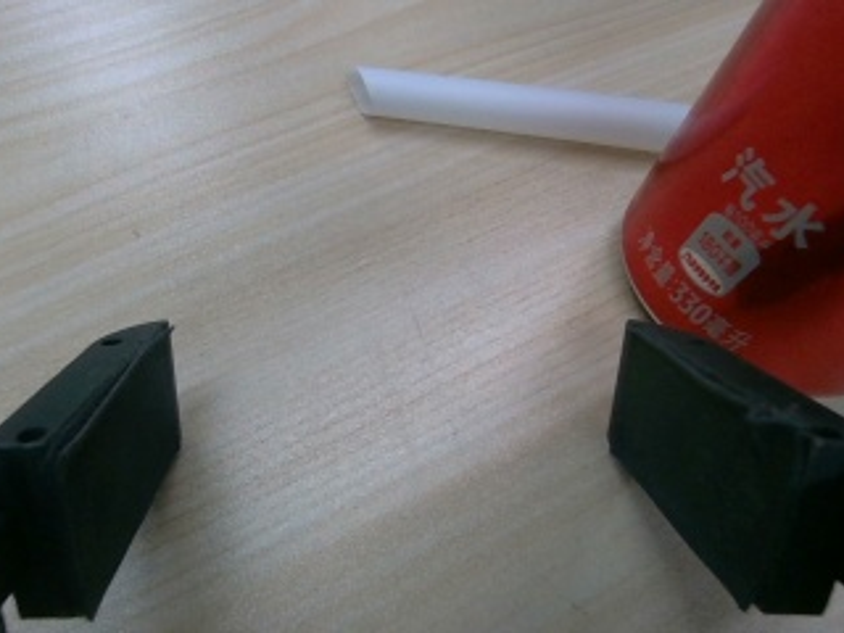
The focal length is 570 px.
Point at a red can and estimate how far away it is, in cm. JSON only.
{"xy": [766, 233], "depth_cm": 8.3}
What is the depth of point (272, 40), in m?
0.16
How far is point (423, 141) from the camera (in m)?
0.14
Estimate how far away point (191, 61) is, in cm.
15.1
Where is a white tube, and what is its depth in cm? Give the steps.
Position in the image: (568, 114)
Edge pixels: (515, 132), (520, 85)
Size in the image = √((520 - 515)² + (132 - 85)²) = 47 px
Physical size ≈ 1.1 cm
Distance = focal length × physical size / size in the image = 570 × 1.1 / 47 = 13.3 cm
